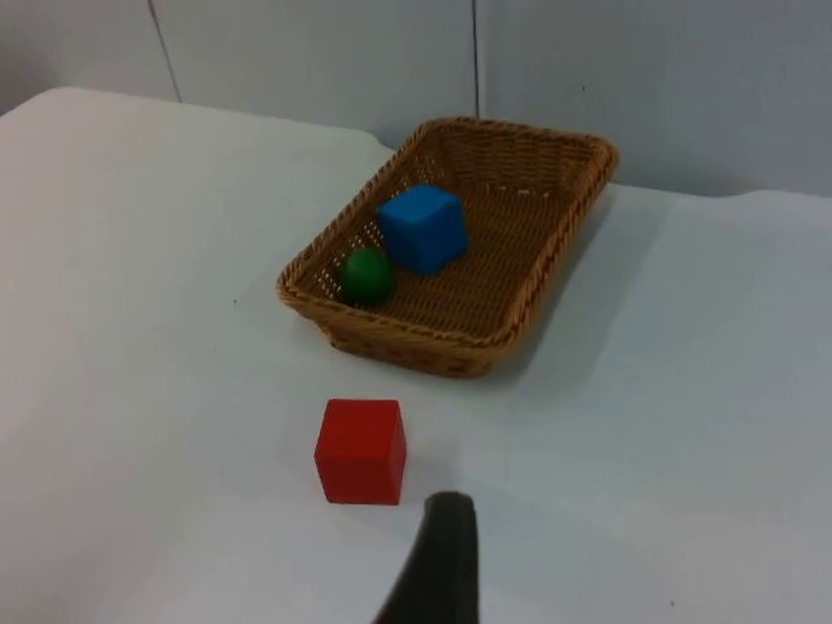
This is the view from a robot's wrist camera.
[request] If a camera's view just spans the blue block seen at (420,221), would the basket seen at (527,182) at that same distance fit inside it too?
[reply] no
[request] If the robot must push one through a tight opening, which is the safer choice, the green ball or the basket seen at (527,182)?
[reply] the green ball
